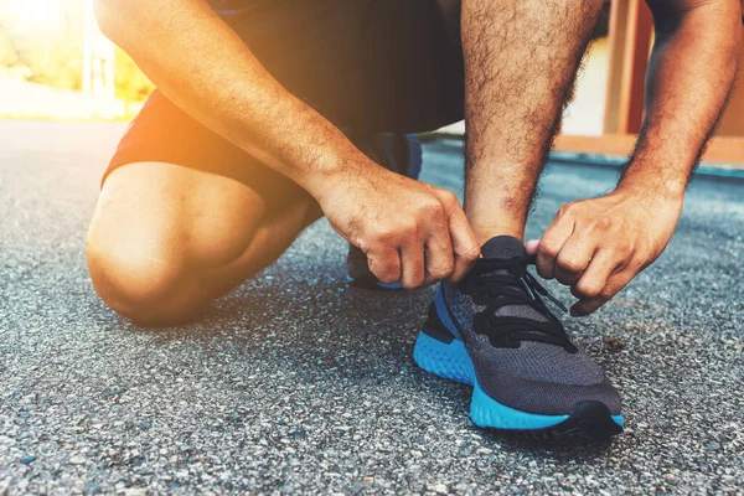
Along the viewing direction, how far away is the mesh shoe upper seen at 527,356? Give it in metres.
1.03 m.
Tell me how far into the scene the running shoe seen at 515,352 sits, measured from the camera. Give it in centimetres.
103 cm.
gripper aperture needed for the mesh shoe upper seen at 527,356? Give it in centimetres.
10 cm.
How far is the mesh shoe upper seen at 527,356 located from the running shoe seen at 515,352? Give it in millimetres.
14 mm.
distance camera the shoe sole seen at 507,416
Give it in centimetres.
99 cm.
